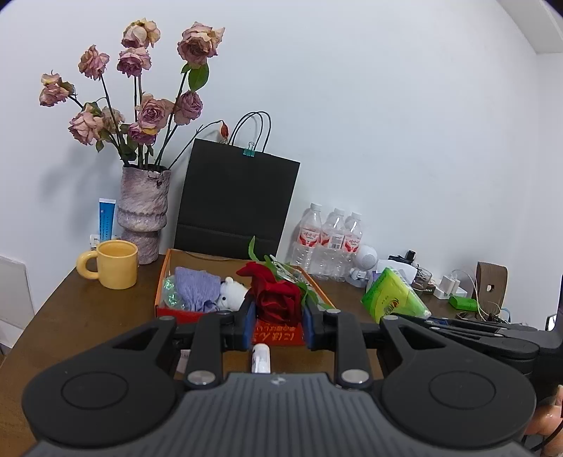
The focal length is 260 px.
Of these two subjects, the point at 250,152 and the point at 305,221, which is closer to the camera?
the point at 250,152

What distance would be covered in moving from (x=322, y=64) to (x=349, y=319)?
772 mm

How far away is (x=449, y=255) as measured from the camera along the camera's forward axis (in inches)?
39.83

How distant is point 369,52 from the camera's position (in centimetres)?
65.4

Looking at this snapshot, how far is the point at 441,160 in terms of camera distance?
841 millimetres

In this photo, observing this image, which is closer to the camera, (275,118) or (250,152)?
(250,152)

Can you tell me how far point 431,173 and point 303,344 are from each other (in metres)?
0.784

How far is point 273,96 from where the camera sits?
0.650 meters

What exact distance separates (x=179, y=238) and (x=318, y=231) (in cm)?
39.2

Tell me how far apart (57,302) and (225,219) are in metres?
0.422

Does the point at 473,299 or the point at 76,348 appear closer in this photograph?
the point at 76,348

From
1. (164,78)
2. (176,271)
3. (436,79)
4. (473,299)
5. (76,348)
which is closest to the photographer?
(76,348)

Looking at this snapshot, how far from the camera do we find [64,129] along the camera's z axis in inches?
20.68

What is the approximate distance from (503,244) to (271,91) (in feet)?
4.949

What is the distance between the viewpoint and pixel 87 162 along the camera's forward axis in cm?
57.9

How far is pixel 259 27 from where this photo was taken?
1.860 feet

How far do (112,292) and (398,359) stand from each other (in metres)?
0.554

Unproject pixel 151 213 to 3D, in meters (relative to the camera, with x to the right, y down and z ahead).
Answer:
(-0.301, -0.055, 0.568)

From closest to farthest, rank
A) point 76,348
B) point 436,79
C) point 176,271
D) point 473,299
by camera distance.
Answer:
1. point 76,348
2. point 176,271
3. point 436,79
4. point 473,299

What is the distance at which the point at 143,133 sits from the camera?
1.404ft

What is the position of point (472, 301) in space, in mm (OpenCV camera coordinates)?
(789, 264, 835)

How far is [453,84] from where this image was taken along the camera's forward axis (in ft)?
2.462

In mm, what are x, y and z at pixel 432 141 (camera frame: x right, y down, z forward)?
(568, -353, 807)
